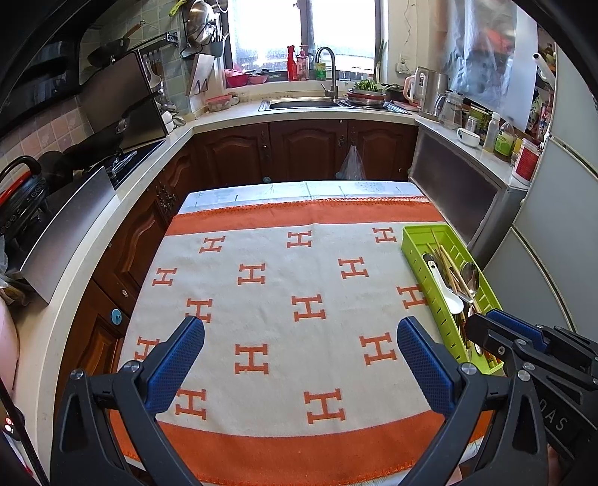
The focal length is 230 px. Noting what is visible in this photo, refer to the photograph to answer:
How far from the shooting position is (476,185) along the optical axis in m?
0.614

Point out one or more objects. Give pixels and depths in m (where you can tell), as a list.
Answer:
- sink [303, 103]
- white spoon [447, 290]: 0.319 m
- cloth [284, 299]: 0.350 m

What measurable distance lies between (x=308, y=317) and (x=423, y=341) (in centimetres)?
25.2

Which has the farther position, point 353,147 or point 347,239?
point 353,147

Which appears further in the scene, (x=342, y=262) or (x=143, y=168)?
(x=143, y=168)

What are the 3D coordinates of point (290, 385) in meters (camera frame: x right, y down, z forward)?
(-0.009, 0.166, 0.257)

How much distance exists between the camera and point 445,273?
0.343 metres

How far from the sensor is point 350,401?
238 millimetres

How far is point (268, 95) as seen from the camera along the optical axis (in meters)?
1.220

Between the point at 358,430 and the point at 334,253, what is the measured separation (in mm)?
297

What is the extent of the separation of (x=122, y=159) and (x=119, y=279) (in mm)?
516

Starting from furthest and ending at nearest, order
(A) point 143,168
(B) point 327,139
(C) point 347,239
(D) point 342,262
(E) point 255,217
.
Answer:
(B) point 327,139
(A) point 143,168
(E) point 255,217
(C) point 347,239
(D) point 342,262

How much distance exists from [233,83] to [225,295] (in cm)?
144.5

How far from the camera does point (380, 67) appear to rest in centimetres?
115.8

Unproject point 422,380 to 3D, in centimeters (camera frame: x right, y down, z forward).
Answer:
(5.4, 5.4, 7.7)

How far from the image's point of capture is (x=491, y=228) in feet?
1.911

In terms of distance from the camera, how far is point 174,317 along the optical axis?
0.325 m

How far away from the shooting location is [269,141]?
95.7 cm
